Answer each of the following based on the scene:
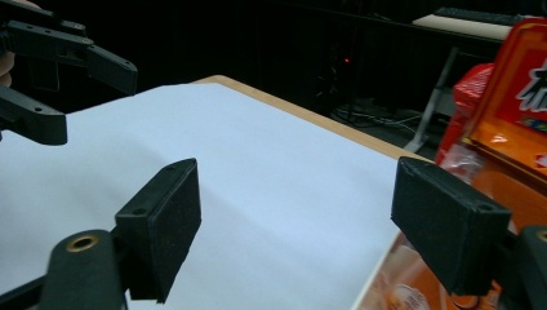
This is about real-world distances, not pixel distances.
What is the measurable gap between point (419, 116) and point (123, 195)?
2.07 meters

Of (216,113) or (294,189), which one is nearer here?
(294,189)

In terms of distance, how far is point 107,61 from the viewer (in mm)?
205

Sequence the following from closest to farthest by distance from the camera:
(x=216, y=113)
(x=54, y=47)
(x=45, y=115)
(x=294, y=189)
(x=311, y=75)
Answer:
(x=45, y=115), (x=54, y=47), (x=294, y=189), (x=216, y=113), (x=311, y=75)

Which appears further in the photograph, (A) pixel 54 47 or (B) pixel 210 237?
(B) pixel 210 237

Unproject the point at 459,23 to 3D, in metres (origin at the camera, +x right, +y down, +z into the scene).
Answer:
(0.754, -0.528, 1.122)

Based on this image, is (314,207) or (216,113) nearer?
(314,207)

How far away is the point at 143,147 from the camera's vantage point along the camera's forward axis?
0.45 meters

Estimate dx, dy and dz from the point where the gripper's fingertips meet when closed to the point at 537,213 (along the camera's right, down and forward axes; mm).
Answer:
(137, 26, 41)

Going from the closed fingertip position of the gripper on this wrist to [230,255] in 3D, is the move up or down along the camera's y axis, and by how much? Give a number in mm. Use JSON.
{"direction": "down", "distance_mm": 101}

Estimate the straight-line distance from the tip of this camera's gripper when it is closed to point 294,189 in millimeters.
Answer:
287

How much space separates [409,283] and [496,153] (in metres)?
0.11

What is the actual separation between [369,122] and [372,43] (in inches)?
25.37

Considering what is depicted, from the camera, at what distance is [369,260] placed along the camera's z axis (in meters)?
0.31

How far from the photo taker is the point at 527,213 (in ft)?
0.52

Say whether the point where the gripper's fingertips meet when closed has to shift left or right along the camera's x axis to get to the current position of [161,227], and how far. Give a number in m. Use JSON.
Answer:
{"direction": "left", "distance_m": 0.036}

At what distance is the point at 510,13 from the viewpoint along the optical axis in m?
1.39

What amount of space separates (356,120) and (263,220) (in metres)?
1.78

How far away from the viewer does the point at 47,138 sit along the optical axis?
0.15 meters

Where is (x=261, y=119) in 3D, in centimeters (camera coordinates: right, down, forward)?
(-2.3, -7.0, 55.4)

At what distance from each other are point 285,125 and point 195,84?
27.5cm

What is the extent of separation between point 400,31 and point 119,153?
1.02 meters

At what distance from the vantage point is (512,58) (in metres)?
0.18

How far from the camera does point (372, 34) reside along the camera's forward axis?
1.45 metres

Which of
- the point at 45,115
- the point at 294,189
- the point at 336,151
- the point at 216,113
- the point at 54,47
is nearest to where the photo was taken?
the point at 45,115

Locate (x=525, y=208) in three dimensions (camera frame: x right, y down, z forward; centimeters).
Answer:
(14.4, 3.1, 15.9)

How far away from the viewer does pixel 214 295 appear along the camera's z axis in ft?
0.87
